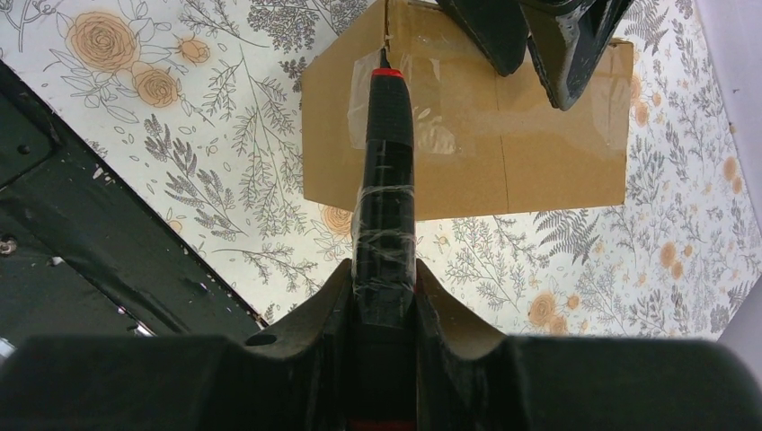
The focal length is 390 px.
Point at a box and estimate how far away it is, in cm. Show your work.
Pixel: (514, 156)
Edge pixels: (458, 216), (469, 40)
Apparent size = √((469 − 458)² + (216 − 40)²) = 176 px
Real size ≈ 9.5 cm
Depth = focal length × real size / apparent size = 390 × 9.5 / 176 = 21.1 cm
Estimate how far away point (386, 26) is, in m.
0.186
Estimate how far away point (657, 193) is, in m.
0.560
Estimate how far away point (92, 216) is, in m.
0.274
